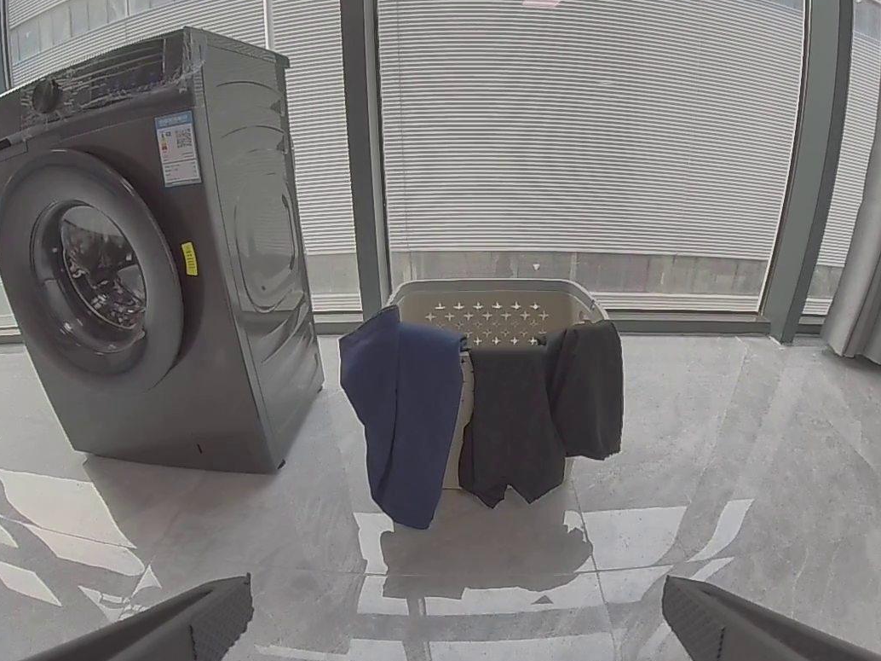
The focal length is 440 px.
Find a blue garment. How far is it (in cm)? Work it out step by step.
Pixel: (402, 371)
Endpoints: (358, 415), (457, 419)
Apparent size = √((457 − 358)² + (419 − 415)²) = 99 px
Actual size ≈ 15.7 cm
Distance = focal length × actual size ÷ apparent size = 440 × 15.7 ÷ 99 = 69.8 cm
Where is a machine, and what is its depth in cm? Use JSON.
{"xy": [135, 184], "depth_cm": 59.4}
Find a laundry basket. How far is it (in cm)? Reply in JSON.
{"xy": [492, 312], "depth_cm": 92.8}
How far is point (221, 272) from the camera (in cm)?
66.9
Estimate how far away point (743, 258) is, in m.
1.430
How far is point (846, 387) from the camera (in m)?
1.127
